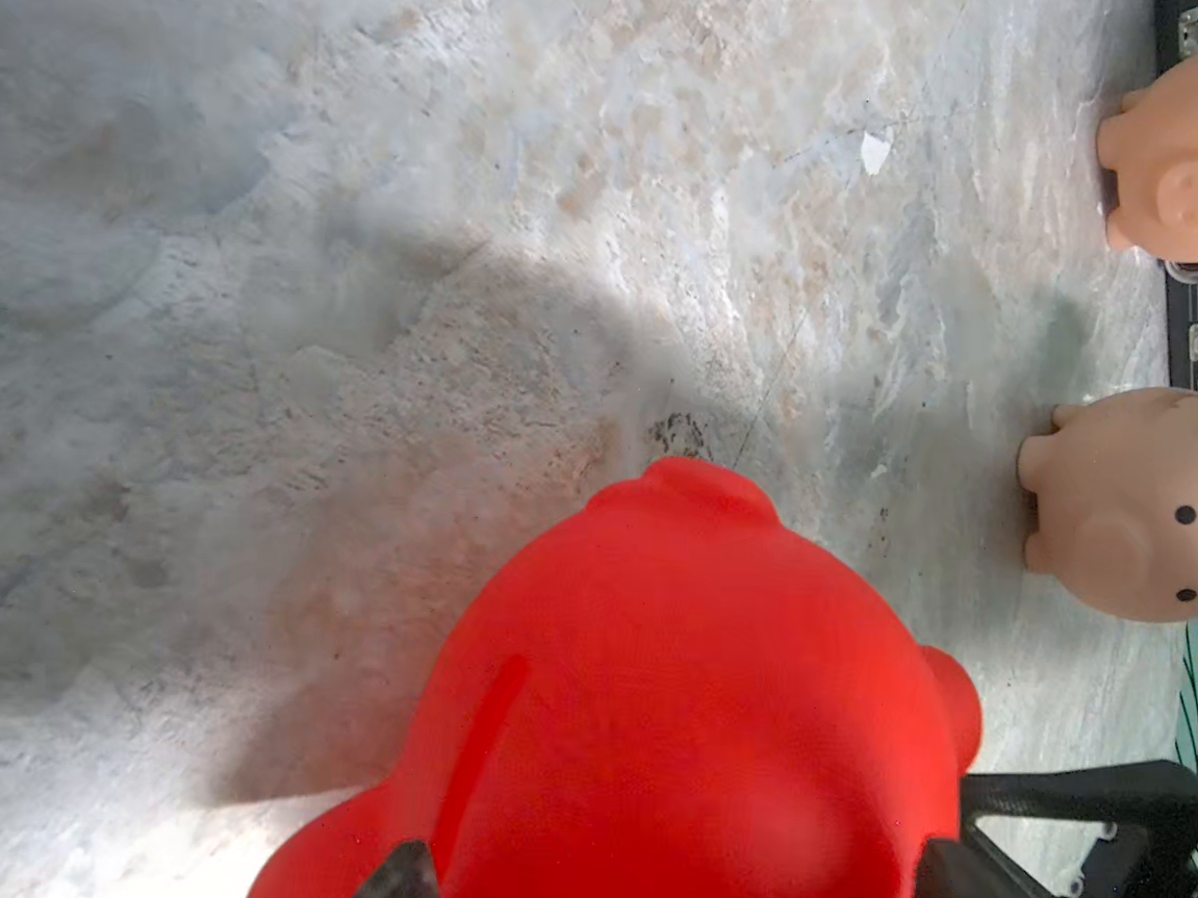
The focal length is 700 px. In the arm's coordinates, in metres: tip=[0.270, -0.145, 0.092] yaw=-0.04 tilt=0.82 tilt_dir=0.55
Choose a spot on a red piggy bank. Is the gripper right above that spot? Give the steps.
Red piggy bank: pixel (691, 746)
Spot straight below the gripper: (674, 863)
Gap right in the picture ≈ 0.000 m
Gap up in the picture ≈ 0.016 m
Picture right, in the arm's axes = (cos(yaw), sin(yaw)) = (cos(-0.04), sin(-0.04)) = (0.999, -0.040)
Picture up, in the arm's axes = (-sin(yaw), cos(yaw)) = (0.040, 0.999)
Move = gap right × picture right + gap up × picture up = 0.000 × (0.999, -0.040) + 0.016 × (0.040, 0.999) = (0.001, 0.016) m
Target = tip + move = (0.270, -0.145) + (0.001, 0.016) = (0.271, -0.129) m
Length of the move = √(0.001² + 0.016²) = 0.016 m
Lined up (within 0.02 m)? 0.016 < 0.02, so yes
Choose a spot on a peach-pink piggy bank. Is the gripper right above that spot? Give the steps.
Peach-pink piggy bank: pixel (1163, 486)
Spot straight below the gripper: (674, 863)
Gap right in the picture ≈ 0.308 m
Gap up in the picture ≈ 0.031 m
Picture right, in the arm's axes = (cos(yaw), sin(yaw)) = (cos(-0.04), sin(-0.04)) = (0.999, -0.040)
Picture up, in the arm's axes = (-sin(yaw), cos(yaw)) = (0.040, 0.999)
Move = gap right × picture right + gap up × picture up = 0.308 × (0.999, -0.040) + 0.031 × (0.040, 0.999) = (0.309, 0.019) m
Target = tip + move = (0.270, -0.145) + (0.309, 0.019) = (0.579, -0.126) m
Length of the move = √(0.309² + 0.019²) = 0.310 m
Lined up (within 0.02 m)? 0.310 ≥ 0.02, so no
